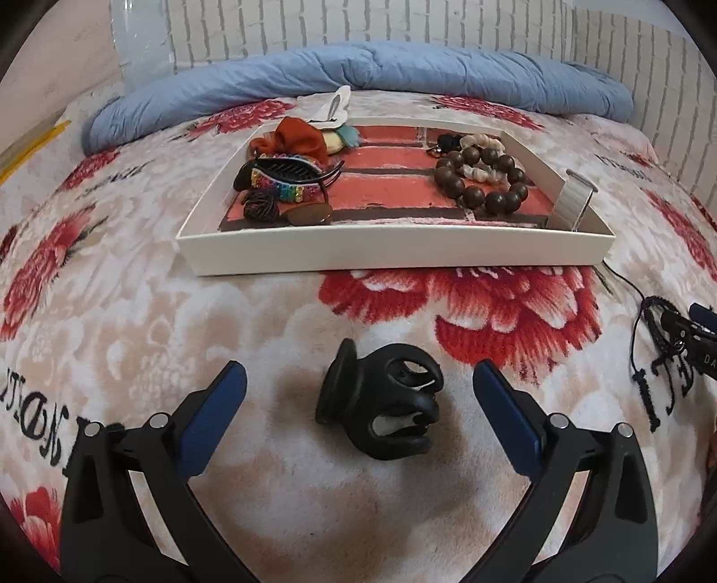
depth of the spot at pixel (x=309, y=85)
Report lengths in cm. 57.2 centimeters
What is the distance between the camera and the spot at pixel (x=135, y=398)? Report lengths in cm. 11.1 centimeters
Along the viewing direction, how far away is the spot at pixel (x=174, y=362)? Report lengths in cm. 13.0 centimeters
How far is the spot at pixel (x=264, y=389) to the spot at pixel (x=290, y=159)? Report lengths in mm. 176 millimeters
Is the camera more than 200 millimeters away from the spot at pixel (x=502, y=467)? No
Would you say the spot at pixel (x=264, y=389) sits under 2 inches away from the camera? No
